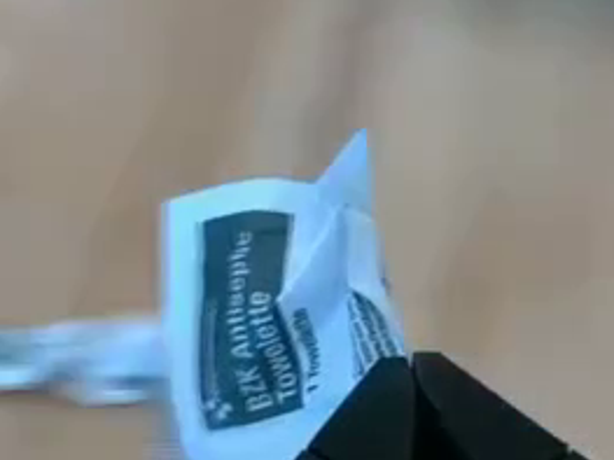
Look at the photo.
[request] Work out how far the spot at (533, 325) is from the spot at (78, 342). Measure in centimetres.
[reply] 14.3 centimetres
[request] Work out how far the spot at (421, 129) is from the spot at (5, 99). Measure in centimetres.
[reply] 15.8 centimetres
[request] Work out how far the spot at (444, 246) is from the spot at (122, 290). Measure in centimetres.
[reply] 10.8 centimetres
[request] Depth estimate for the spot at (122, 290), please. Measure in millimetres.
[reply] 243 millimetres
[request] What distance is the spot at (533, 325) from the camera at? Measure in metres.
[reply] 0.243 metres
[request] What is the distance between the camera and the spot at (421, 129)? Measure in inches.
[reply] 11.5 inches
